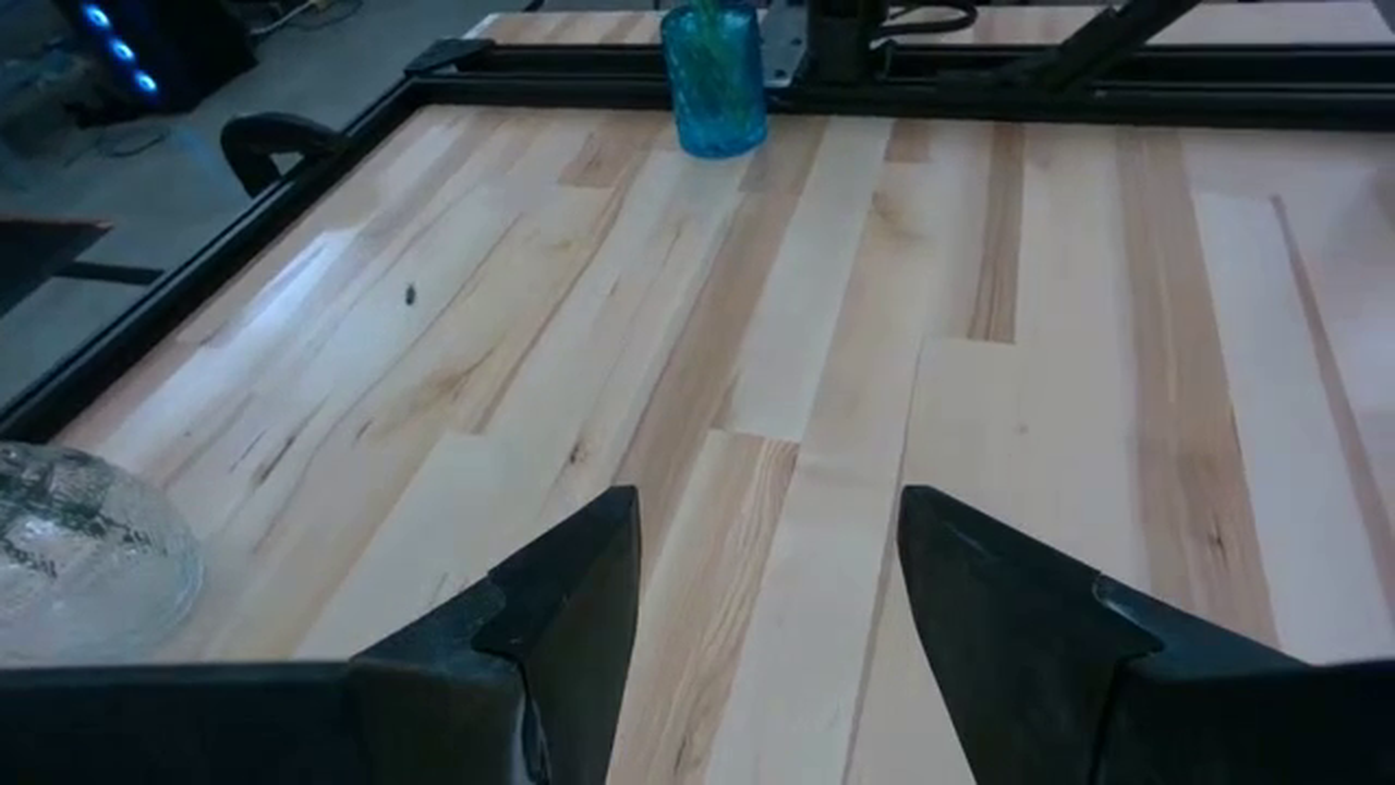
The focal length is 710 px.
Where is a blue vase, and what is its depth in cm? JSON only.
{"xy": [709, 40], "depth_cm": 44.6}
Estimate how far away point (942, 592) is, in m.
0.089
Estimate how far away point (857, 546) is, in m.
0.285
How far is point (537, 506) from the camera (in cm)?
31.8
